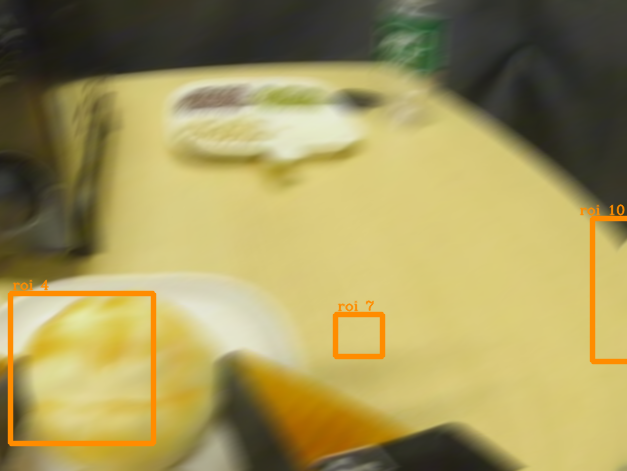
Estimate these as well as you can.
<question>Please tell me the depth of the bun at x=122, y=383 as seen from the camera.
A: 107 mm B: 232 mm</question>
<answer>A</answer>
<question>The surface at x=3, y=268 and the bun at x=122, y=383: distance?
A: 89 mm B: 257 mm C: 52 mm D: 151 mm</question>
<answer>D</answer>
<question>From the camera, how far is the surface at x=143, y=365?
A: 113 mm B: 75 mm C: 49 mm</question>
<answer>A</answer>
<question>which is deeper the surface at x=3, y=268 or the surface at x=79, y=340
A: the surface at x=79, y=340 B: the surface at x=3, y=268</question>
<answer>B</answer>
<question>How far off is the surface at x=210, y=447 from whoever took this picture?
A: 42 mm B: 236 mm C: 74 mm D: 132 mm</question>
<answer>D</answer>
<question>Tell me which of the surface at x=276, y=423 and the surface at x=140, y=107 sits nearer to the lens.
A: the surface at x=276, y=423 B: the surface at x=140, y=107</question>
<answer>A</answer>
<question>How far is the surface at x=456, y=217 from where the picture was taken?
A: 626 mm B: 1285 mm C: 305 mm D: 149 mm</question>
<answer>C</answer>
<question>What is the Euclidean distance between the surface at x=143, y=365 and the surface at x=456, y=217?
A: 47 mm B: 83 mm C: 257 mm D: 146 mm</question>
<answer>C</answer>
